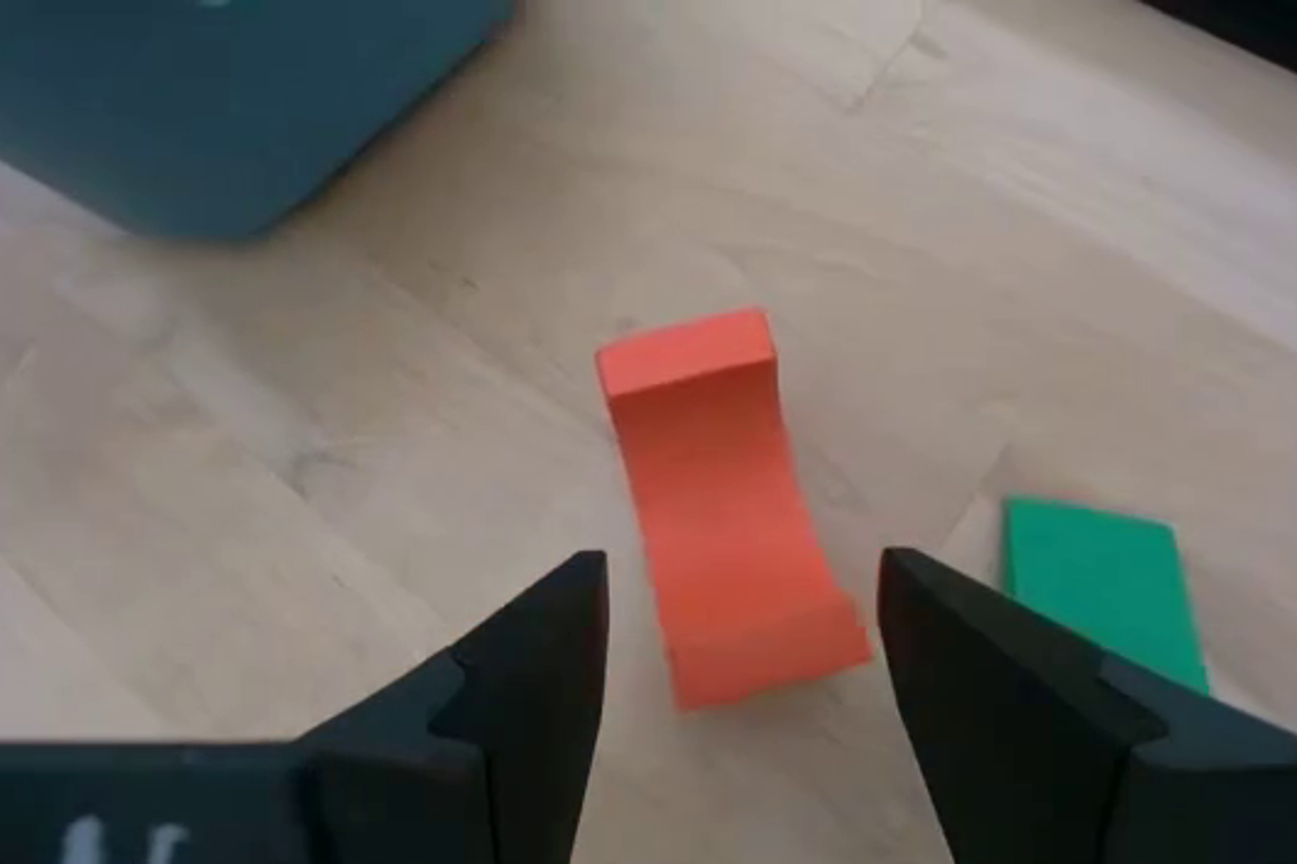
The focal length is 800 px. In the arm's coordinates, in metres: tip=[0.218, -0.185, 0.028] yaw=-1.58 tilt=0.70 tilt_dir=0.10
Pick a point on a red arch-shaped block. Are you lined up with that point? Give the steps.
Red arch-shaped block: pixel (720, 500)
Where the gripper would land if it went straight down: (738, 600)
Error right in the picture ≈ -0.003 m
Error up in the picture ≈ 0.018 m
Picture right, in the arm's axes = (cos(yaw), sin(yaw)) = (cos(-1.58), sin(-1.58)) = (-0.009, -1.000)
Picture up, in the arm's axes = (-sin(yaw), cos(yaw)) = (1.000, -0.009)
Move = error right × picture right + error up × picture up = -0.003 × (-0.009, -1.000) + 0.018 × (1.000, -0.009) = (0.018, 0.003) m
New position = tip + move = (0.218, -0.185) + (0.018, 0.003) = (0.236, -0.182) m
Distance to move = √(0.018² + 0.003²) = 0.018 m
Lined up (within 0.02 m)? 0.018 < 0.02, so yes
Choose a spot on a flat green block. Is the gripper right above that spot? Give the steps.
Flat green block: pixel (1104, 588)
Where the gripper would land if it went straight down: (738, 600)
Error right in the picture ≈ 0.061 m
Error up in the picture ≈ 0.004 m
Picture right, in the arm's axes = (cos(yaw), sin(yaw)) = (cos(-1.58), sin(-1.58)) = (-0.009, -1.000)
Picture up, in the arm's axes = (-sin(yaw), cos(yaw)) = (1.000, -0.009)
Move = error right × picture right + error up × picture up = 0.061 × (-0.009, -1.000) + 0.004 × (1.000, -0.009) = (0.003, -0.061) m
New position = tip + move = (0.218, -0.185) + (0.003, -0.061) = (0.221, -0.246) m
Distance to move = √(0.003² + (-0.061)²) = 0.061 m
Lined up (within 0.02 m)? 0.061 ≥ 0.02, so no
